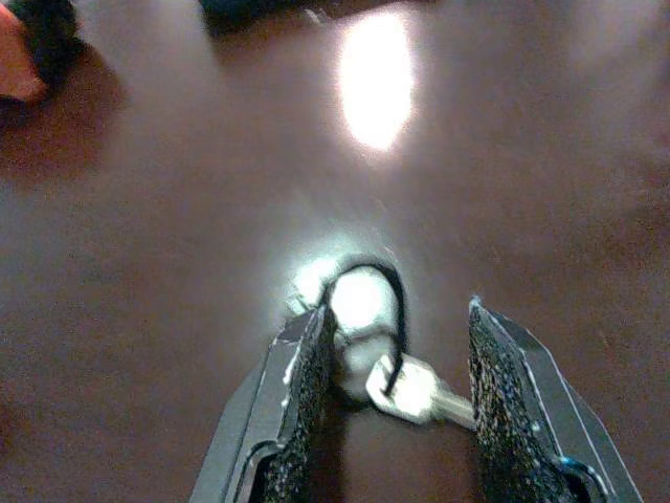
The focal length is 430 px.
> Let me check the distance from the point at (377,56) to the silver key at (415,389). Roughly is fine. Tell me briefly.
Around 0.19 meters.
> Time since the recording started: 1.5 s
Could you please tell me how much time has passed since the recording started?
1.5 s
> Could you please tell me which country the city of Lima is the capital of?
Peru
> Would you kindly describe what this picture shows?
Two dark gripper fingers are positioned around a silver key on a dark loop, resting on a shiny dark brown surface with bright reflections.
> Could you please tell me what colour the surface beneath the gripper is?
Dark reddish-brown
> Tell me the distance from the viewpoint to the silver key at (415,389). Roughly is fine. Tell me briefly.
Estimated at 0.12 meters.
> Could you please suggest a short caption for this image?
Gripper reaching for a key
